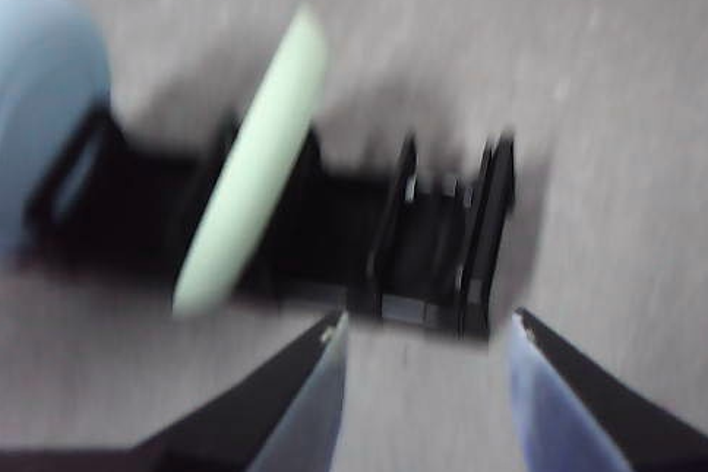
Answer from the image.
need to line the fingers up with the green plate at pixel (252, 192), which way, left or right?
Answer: left
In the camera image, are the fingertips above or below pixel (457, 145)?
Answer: below
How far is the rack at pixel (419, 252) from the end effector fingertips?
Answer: 325 millimeters
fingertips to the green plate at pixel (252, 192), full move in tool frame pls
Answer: left: 86 millimeters / down: 41 millimeters / forward: 184 millimeters
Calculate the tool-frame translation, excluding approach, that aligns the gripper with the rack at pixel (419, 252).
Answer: left: 7 millimeters / down: 129 millimeters
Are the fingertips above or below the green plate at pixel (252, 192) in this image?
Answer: below
